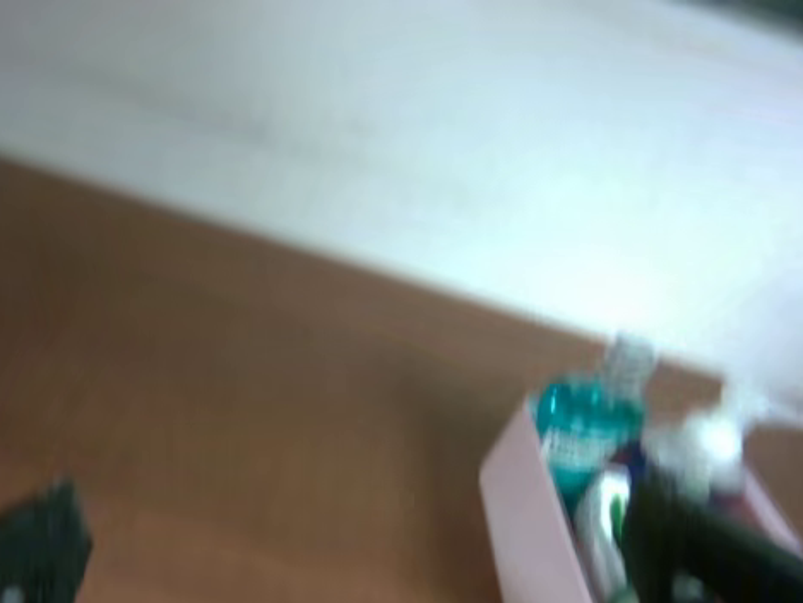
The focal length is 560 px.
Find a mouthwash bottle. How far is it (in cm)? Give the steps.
Position in the image: (591, 410)
Edges: (554, 382), (626, 442)
Span in the image = √((626 - 554)² + (442 - 382)²) = 94 px
Real span ≈ 6.9 cm
Depth = focal length · real span / span in the image = 560 · 6.9 / 94 = 41.1 cm
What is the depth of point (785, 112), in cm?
58.8
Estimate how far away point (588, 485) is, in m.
0.44
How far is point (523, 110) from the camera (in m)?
0.61
